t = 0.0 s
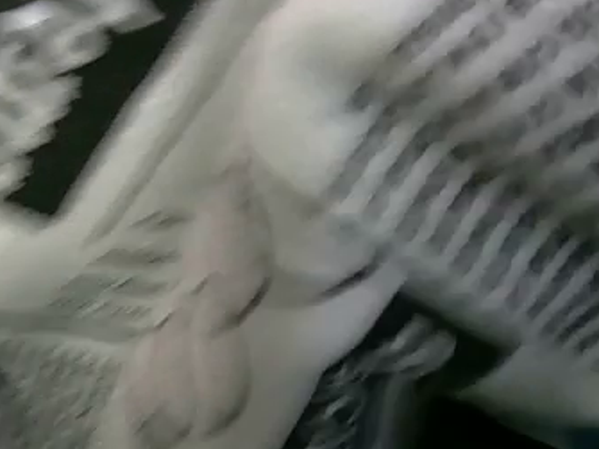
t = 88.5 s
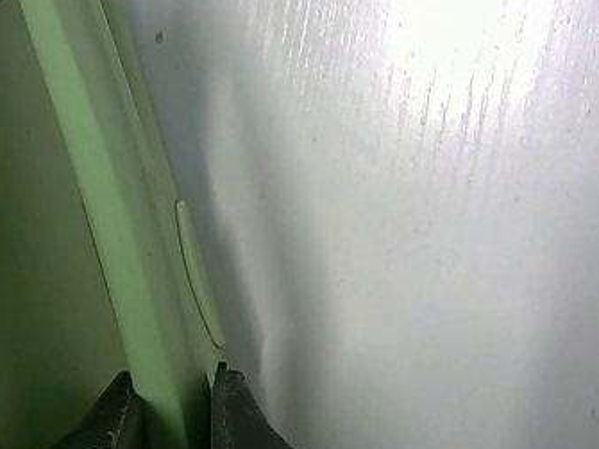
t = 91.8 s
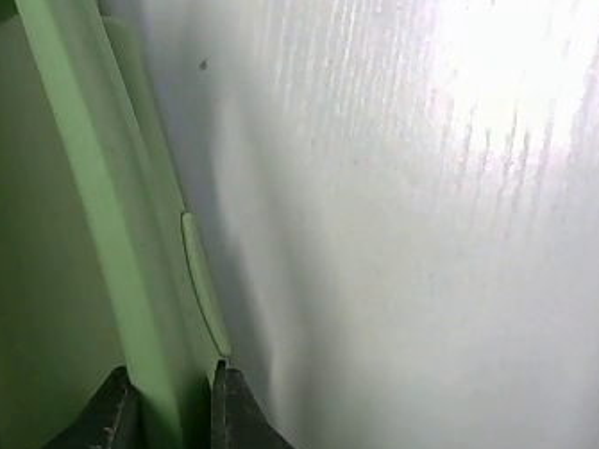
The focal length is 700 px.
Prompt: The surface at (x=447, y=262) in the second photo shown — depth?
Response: around 18.6 centimetres

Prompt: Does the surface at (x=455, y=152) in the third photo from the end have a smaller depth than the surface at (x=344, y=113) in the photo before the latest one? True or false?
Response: true

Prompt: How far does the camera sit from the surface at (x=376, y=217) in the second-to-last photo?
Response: around 19.1 centimetres

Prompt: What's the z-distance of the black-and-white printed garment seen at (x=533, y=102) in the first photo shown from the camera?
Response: around 8.4 centimetres

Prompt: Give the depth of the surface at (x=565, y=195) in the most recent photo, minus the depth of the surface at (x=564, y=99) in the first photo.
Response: 9.2 centimetres

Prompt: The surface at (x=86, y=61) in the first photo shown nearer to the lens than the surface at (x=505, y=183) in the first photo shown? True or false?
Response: false

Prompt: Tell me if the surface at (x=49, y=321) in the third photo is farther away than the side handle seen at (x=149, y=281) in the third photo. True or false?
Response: true

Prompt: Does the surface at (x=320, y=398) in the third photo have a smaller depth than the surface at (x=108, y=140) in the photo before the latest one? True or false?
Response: false

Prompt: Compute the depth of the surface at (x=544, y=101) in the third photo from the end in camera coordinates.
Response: around 8.4 centimetres

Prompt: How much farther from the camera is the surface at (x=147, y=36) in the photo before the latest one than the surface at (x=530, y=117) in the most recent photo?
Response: 2.9 centimetres

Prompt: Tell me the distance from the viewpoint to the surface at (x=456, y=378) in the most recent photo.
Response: around 18.5 centimetres

